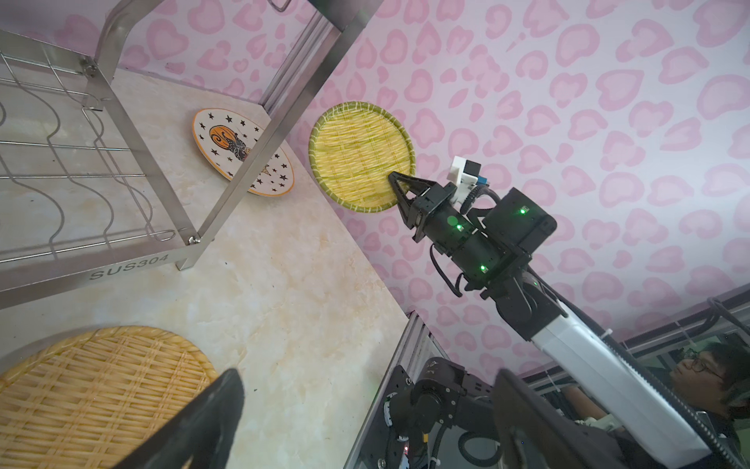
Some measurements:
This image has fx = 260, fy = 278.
Figure out whether the dish rack seen at 95,222 lies left or right of the hand. Tell me briefly.
Answer:
Left!
Work out how much the end effector should move sideways and vertically to point at the yellow woven-pattern plate seen at 360,142. Tell me briefly.
Answer:
About 1.0cm to the left and 1.9cm up.
Find the depth of the yellow woven-pattern plate seen at 360,142. Tell me briefly.
Answer:
Close to 43.4cm.
